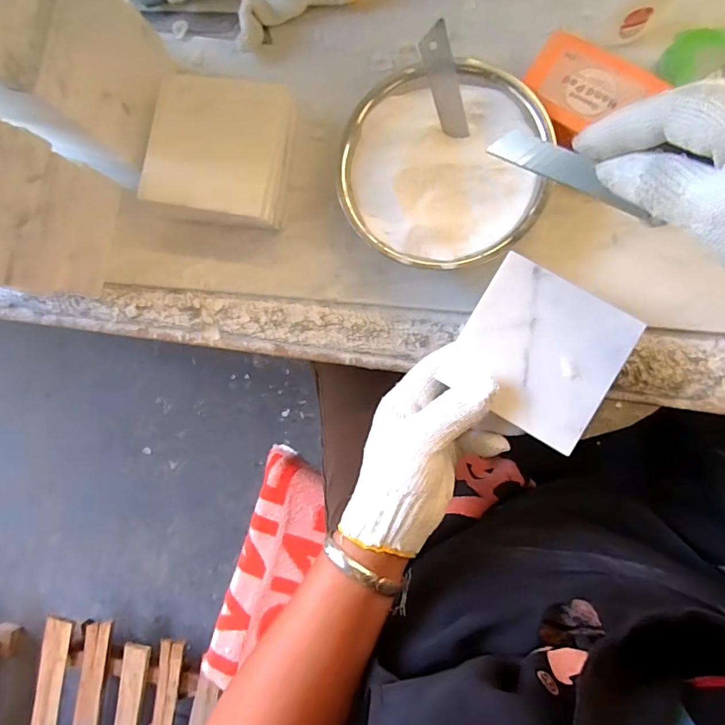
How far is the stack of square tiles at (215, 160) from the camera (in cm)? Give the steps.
Edges: (229, 78), (208, 222)
Real span ≈ 11.3 cm
Apparent span = √((229 - 208)² + (222 - 78)²) = 146 px
Focal length ≈ 460 px
Depth = focal length · real span / apparent span = 460 · 11.3 / 146 = 35.6 cm
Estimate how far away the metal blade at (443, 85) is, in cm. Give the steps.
Edges: (435, 23), (462, 137)
Real span ≈ 7.9 cm
Apparent span = √((462 - 435)² + (137 - 23)²) = 117 px
Depth = focal length · real span / apparent span = 460 · 7.9 / 117 = 31.1 cm
